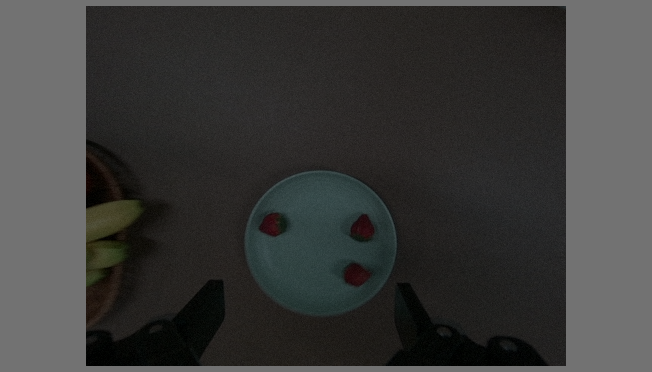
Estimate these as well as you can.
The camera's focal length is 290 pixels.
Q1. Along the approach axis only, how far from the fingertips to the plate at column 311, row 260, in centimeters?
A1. Approximately 23.8 centimetres.

